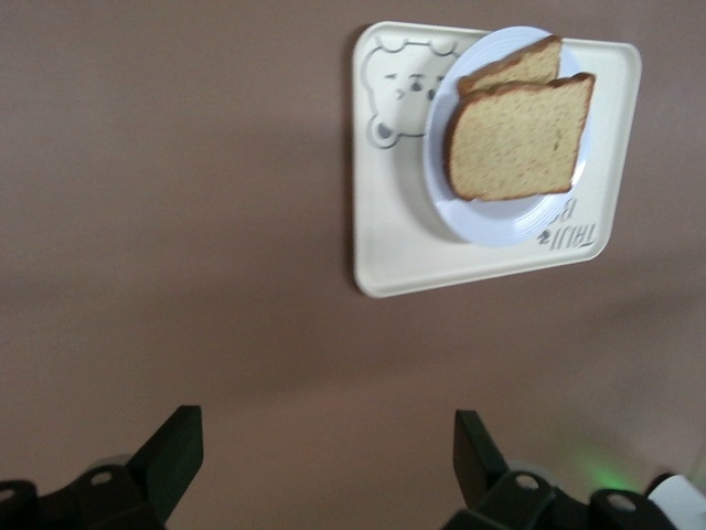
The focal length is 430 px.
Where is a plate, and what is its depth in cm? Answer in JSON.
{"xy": [493, 223], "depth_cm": 49.2}
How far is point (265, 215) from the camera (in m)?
0.402
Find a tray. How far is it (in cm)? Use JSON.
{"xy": [408, 253], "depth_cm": 47.7}
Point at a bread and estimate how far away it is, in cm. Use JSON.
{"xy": [513, 133], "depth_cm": 40.4}
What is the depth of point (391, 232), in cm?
46.0
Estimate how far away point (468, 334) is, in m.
0.549
